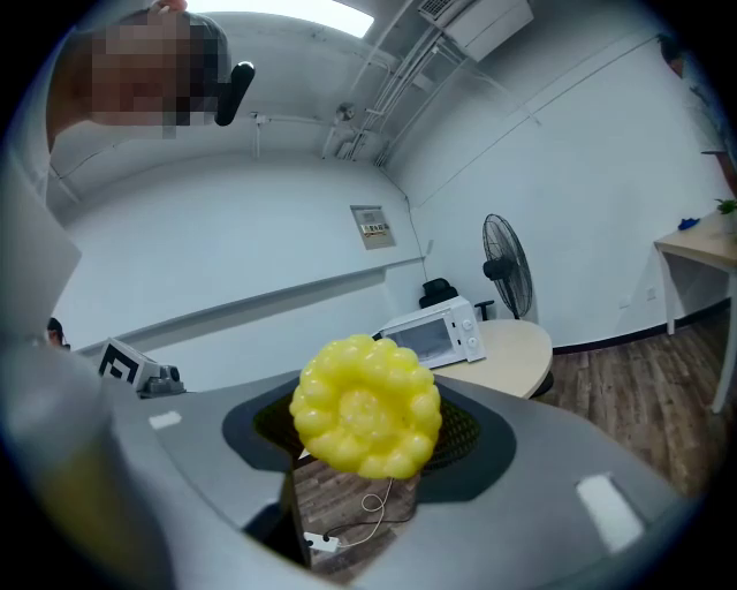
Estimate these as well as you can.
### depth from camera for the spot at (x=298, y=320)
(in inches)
The depth is 55.1 inches.

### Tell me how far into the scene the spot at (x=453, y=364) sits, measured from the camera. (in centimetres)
The depth is 69.9 centimetres.

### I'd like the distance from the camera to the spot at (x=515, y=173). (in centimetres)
111.0 centimetres, roughly.

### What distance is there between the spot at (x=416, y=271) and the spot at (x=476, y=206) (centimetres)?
Around 97.5 centimetres.

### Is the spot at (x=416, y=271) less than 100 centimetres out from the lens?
No.

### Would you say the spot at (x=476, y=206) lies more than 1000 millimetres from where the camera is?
Yes.

